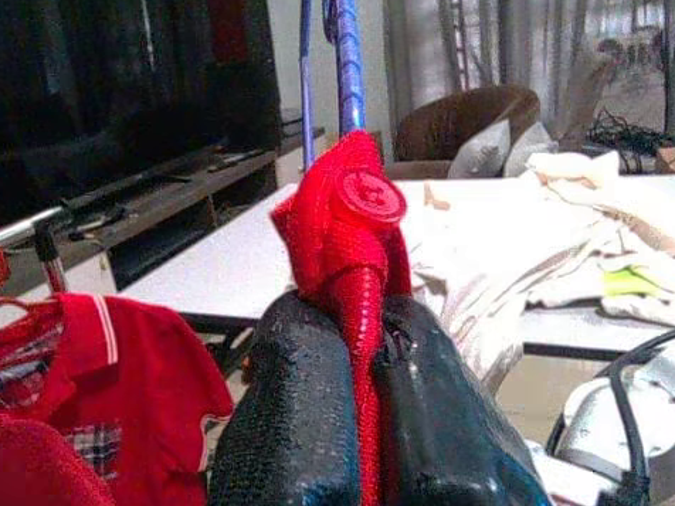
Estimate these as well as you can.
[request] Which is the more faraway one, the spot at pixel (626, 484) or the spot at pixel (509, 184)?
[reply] spot at pixel (509, 184)
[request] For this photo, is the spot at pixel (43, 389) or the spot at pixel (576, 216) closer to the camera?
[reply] spot at pixel (43, 389)
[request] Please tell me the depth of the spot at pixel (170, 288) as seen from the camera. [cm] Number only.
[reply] 87.6
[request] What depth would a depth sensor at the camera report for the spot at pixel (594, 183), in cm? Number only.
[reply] 76.6
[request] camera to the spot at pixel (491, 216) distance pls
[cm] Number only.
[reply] 73.7
